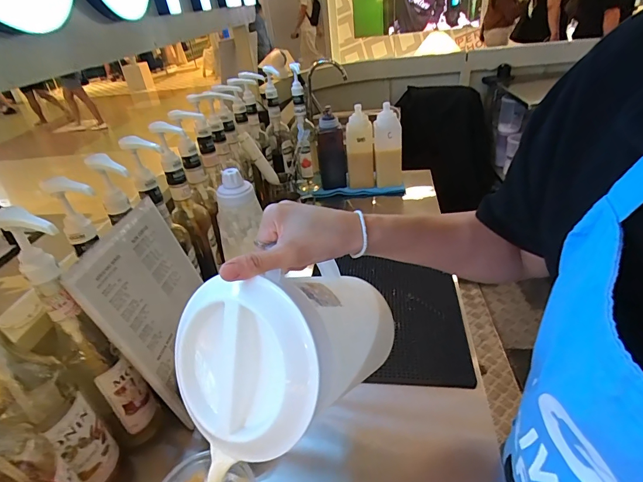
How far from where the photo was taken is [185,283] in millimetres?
617

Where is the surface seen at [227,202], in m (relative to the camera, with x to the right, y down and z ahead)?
(-0.164, -0.068, 0.673)

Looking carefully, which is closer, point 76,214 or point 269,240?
point 269,240

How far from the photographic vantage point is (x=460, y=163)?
6.989 feet

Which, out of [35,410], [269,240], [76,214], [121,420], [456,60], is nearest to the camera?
[269,240]

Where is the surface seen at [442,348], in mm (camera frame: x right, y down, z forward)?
(203, 181, 644)

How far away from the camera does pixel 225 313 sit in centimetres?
33.3

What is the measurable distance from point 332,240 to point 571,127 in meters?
0.192

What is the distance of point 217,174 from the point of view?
2.758ft

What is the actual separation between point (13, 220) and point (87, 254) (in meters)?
0.104

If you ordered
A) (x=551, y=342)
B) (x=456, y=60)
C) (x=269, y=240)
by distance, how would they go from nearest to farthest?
(x=551, y=342), (x=269, y=240), (x=456, y=60)

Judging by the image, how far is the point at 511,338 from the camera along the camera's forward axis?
165.1 cm

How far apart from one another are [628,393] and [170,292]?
54.7 centimetres

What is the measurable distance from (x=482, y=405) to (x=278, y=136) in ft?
2.925

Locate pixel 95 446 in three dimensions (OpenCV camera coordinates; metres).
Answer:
(-0.271, 0.246, 0.460)

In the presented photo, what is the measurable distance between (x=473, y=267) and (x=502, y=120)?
1815 mm

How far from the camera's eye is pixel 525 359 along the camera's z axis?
4.942 feet

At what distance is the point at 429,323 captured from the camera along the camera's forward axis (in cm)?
69.9

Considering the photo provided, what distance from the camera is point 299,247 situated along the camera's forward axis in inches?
13.02

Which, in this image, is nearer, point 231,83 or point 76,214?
point 76,214

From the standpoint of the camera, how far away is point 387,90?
86.63 inches

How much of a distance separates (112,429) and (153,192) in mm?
341

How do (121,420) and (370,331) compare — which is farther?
(121,420)
